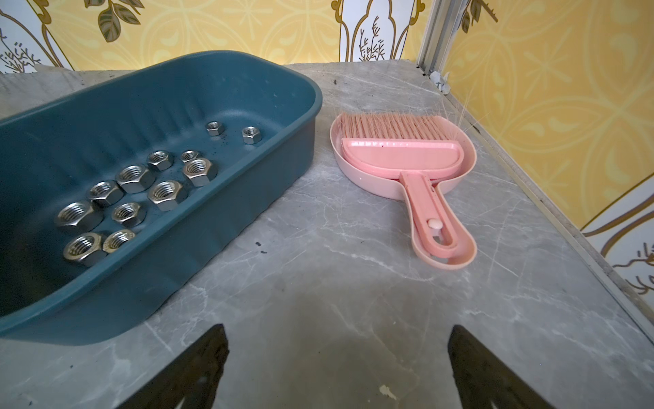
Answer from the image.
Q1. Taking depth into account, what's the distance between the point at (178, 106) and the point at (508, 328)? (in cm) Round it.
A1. 35 centimetres

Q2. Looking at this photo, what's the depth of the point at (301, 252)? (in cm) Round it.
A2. 18 centimetres

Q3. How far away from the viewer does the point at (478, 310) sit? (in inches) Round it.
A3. 6 inches

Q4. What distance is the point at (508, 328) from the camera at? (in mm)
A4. 158 millimetres

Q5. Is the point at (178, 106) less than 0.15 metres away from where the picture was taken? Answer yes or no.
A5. no

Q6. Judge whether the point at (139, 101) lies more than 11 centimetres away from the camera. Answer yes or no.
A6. yes

